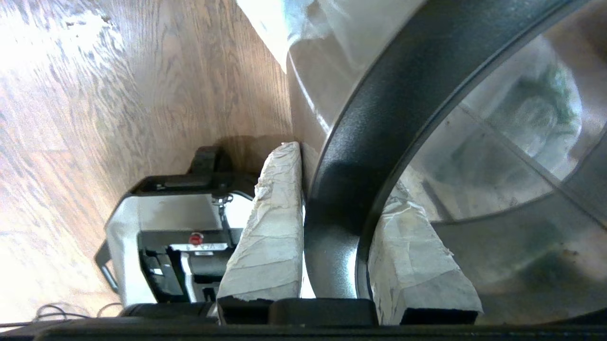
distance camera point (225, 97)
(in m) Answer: 0.764 m
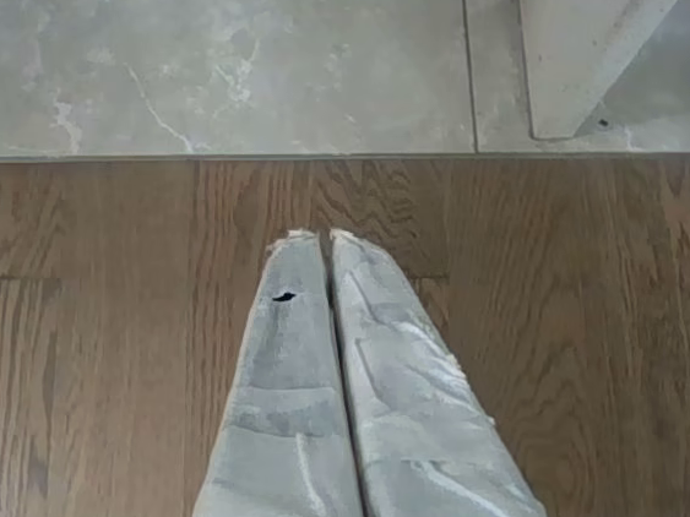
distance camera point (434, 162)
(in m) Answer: 0.865 m
